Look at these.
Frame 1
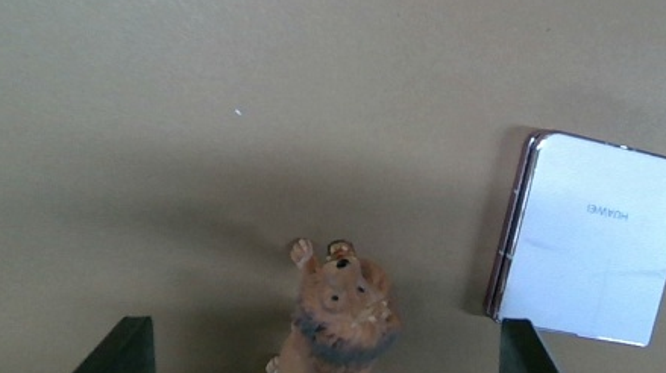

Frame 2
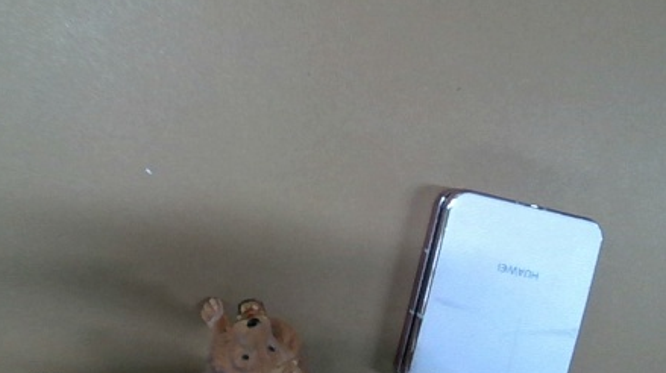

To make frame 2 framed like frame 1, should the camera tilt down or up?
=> down
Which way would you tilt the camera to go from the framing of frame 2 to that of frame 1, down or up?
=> down
